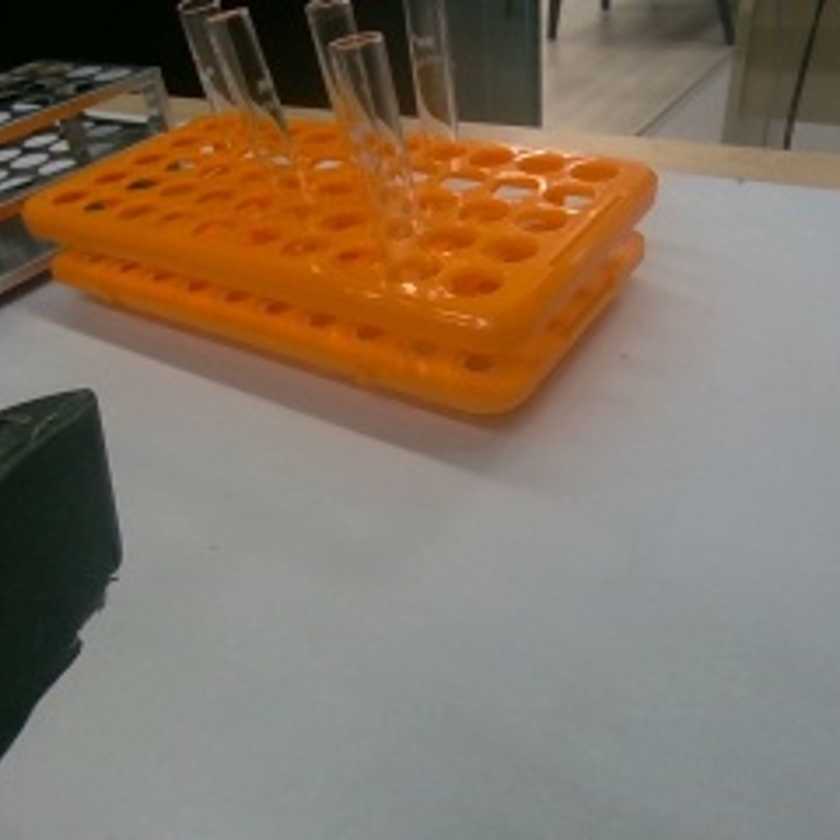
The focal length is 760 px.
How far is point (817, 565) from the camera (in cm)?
19.7
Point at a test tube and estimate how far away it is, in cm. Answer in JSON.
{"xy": [208, 78], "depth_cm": 29.0}
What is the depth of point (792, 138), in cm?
139.2
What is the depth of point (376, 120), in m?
0.260
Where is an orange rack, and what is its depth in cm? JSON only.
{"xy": [225, 243], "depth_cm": 27.3}
